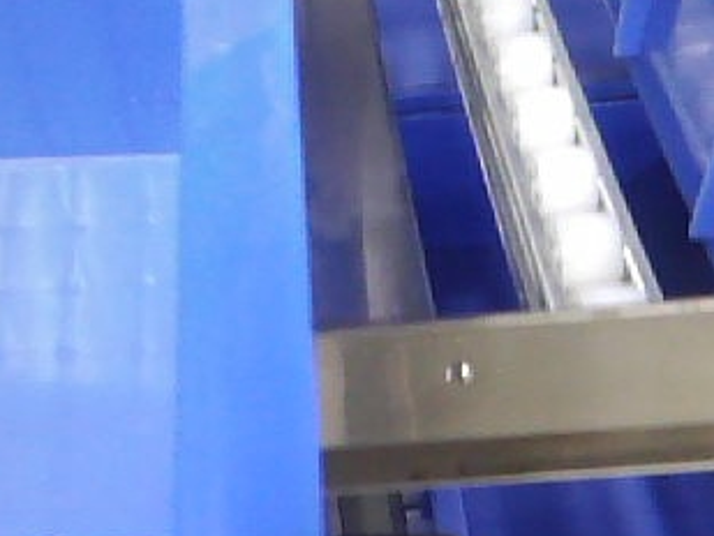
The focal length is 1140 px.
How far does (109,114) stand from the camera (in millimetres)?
320

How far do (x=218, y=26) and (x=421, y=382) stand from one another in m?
0.237

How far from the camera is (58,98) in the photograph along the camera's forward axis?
306 millimetres

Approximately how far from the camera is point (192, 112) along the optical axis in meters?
0.135

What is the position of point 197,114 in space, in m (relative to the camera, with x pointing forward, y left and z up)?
(0.132, 0.019, 0.018)

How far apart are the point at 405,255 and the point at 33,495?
7.04 inches

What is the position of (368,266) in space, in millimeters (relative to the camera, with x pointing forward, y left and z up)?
(404, -4, 0)

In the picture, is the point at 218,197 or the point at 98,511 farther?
the point at 98,511

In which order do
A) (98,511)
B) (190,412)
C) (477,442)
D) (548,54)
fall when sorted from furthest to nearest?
(548,54)
(477,442)
(98,511)
(190,412)

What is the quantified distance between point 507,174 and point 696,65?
3.14 inches

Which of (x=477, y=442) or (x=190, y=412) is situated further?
(x=477, y=442)

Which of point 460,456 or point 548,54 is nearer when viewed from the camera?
point 460,456

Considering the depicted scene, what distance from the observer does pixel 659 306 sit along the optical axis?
1.242 ft

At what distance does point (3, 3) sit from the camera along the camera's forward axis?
0.268 m

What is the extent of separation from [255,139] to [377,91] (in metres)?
0.319

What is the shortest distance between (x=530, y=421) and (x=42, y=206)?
0.567 ft

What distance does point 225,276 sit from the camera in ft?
0.366

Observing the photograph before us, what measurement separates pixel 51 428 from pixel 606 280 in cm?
21.6

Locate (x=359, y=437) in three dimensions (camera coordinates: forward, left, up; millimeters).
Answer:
(366, -1, -55)

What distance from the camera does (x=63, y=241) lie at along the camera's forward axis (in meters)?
0.316

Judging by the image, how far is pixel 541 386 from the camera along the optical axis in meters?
0.379

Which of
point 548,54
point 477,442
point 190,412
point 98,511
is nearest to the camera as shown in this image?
point 190,412

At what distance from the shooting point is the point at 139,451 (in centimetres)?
29.1
